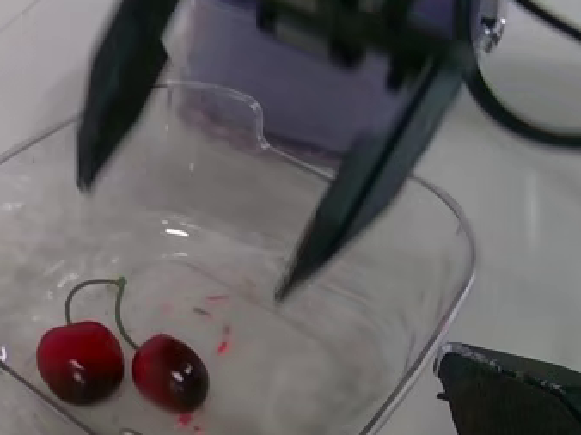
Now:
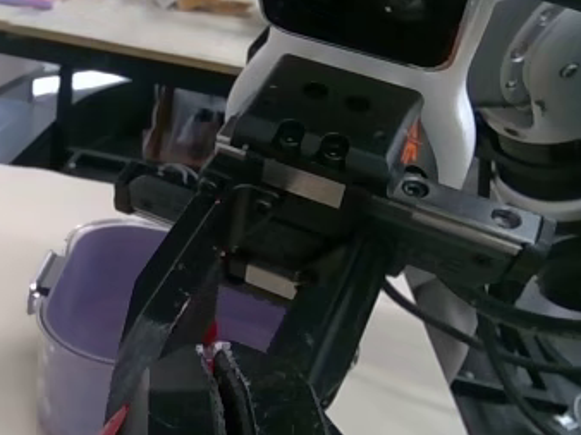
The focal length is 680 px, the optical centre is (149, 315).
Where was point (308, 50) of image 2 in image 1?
out of view
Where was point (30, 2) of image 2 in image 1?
out of view
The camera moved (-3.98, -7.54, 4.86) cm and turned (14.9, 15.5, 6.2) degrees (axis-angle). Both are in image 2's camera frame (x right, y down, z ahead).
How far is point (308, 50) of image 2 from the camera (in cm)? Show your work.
Same point in image 1: out of view, so can't triangulate
Depth ≈ 15.0 cm
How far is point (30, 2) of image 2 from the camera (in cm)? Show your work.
Same point in image 1: out of view, so can't triangulate
Depth ≈ 119.6 cm
